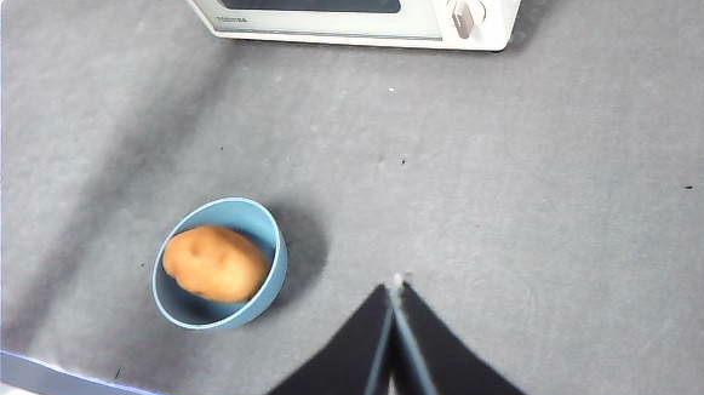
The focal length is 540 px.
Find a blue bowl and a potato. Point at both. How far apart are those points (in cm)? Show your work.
Blue bowl: pixel (195, 313), depth: about 48.1 cm
Potato: pixel (211, 259), depth: about 46.1 cm
Offset across the image: about 5.3 cm
Depth offset = 48.1 - 46.1 = 2.0 cm
Straight-line distance = sqrt(offset across the image^2 + depth offset^2) = sqrt(5.3^2 + 2.0^2) = 5.7 cm
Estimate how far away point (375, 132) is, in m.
0.563
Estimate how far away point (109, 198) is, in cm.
61.5
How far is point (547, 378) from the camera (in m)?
0.408
